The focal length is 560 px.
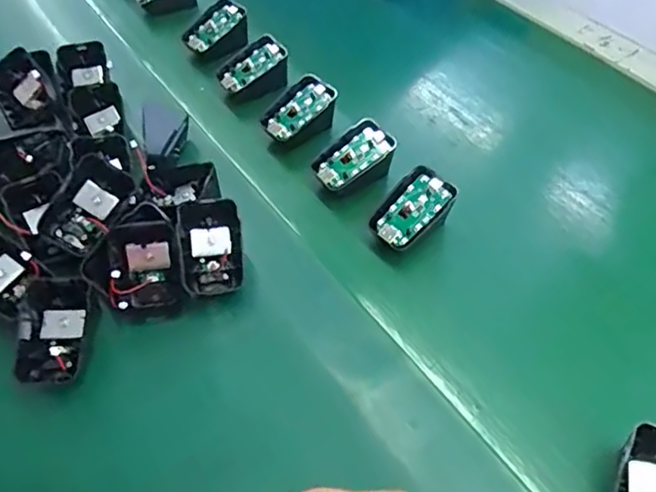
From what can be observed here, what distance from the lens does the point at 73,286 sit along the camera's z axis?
0.380 m

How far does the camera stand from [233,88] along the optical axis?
0.557m

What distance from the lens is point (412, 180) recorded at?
44.8 cm

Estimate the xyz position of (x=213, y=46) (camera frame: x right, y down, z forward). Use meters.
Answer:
(-0.121, -0.211, 0.598)

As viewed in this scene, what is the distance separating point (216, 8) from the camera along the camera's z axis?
610 mm

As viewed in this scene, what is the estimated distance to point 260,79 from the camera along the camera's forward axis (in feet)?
1.810

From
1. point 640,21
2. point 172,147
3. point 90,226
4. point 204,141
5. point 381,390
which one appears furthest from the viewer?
point 640,21

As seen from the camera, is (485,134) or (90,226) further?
(485,134)

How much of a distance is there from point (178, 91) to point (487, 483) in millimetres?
470

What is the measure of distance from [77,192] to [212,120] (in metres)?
0.178

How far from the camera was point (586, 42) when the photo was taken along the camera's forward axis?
2.037 ft

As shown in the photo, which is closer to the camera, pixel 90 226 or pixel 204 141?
pixel 90 226

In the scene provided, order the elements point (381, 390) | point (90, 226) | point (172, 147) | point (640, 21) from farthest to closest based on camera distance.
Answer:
point (640, 21) > point (172, 147) > point (90, 226) > point (381, 390)

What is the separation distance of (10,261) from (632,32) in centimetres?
69.3

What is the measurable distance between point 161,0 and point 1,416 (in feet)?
1.589

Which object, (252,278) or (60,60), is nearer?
(252,278)

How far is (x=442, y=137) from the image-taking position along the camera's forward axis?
0.533m

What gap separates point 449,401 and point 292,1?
62.7cm

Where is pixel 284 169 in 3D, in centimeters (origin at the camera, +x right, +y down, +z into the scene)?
(-3.9, -6.9, 50.8)

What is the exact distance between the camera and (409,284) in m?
0.482

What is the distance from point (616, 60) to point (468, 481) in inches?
19.45

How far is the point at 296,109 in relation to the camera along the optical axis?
0.517m

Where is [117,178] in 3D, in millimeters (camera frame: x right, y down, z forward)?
(-157, -51, 425)
